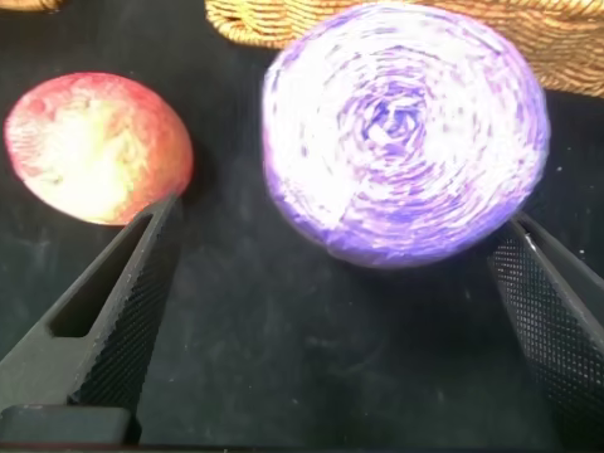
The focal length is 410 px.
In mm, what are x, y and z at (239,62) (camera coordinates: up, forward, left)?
(87, 217, 33)

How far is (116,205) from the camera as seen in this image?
17.2cm

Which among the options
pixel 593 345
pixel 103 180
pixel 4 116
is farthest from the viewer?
pixel 4 116

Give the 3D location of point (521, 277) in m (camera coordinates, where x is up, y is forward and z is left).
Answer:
(-0.013, 0.104, -0.056)

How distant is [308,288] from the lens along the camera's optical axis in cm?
20.3

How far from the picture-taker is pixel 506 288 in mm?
113

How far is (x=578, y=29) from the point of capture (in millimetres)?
144

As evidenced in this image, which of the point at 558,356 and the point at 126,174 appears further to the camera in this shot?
the point at 126,174

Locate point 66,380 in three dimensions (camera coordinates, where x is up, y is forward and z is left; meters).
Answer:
(-0.026, 0.067, 0.039)

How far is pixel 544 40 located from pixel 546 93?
0.143 ft

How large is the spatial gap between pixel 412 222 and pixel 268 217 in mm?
126

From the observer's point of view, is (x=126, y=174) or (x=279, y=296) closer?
(x=126, y=174)

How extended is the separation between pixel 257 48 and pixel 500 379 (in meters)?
0.203

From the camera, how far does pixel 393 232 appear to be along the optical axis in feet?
0.297

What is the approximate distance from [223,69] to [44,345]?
17.9 cm

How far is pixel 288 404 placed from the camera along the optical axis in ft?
0.657

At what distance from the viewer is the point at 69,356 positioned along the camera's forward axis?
0.072 metres

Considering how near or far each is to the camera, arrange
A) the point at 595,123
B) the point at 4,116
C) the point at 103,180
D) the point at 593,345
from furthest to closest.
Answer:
the point at 4,116 > the point at 595,123 > the point at 103,180 > the point at 593,345

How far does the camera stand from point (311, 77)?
93 mm

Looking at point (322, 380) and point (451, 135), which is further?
point (322, 380)

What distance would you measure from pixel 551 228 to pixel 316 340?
12.3 centimetres

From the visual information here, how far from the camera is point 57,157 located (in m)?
0.158

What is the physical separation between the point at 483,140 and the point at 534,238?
3.7 centimetres
